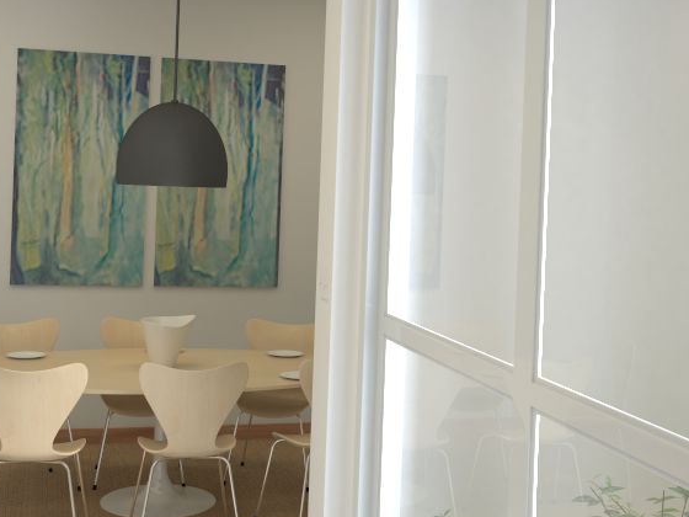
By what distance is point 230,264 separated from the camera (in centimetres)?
732

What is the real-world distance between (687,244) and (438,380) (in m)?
1.49

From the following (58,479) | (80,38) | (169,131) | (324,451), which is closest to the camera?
(324,451)

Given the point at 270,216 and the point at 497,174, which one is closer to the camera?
the point at 497,174

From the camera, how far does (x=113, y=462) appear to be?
266 inches

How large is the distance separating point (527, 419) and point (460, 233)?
0.72 metres

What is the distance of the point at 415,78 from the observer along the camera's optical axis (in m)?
3.84

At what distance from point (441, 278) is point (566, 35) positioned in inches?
42.8

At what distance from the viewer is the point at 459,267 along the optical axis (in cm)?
340

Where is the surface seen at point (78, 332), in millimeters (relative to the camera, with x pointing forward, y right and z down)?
(7115, -1723, 478)

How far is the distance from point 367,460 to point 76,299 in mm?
3441

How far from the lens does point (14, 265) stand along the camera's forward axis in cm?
696

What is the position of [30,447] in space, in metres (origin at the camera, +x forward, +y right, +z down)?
(5.00, -1.42, 0.85)

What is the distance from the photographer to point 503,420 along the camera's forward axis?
3071 mm

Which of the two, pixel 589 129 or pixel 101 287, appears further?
pixel 101 287

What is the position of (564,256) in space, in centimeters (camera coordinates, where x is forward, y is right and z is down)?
(272, 55, -1)

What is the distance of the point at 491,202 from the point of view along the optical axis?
10.4 feet

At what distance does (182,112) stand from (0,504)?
7.47 feet

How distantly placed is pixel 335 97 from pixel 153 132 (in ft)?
5.36

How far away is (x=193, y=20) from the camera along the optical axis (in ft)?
23.4

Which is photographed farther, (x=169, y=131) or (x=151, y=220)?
(x=151, y=220)

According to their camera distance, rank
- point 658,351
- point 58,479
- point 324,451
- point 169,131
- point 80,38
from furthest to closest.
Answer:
point 80,38 > point 58,479 > point 169,131 > point 324,451 > point 658,351

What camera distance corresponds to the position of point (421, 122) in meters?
3.77
